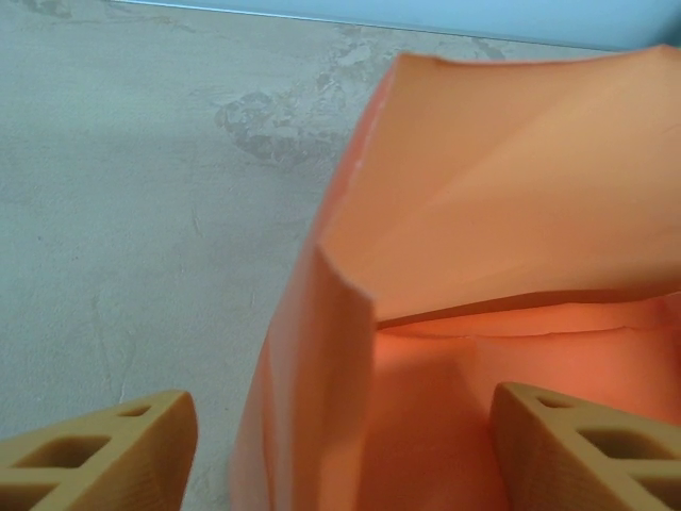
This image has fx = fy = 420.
Operator: What's the distance between point 234,160 and point 25,159? Report lengths in cm. Use a full sentence.
Robot: Between point 234,160 and point 25,159, the distance is 13.3 cm.
Operator: What's the z-distance of point 25,159 from the camera? Report lengths in cm. Use a full sentence.
Robot: Point 25,159 has a depth from the camera of 26.6 cm.
Operator: Find out if point 36,388 is farther than 9 cm from the camera
Robot: Yes
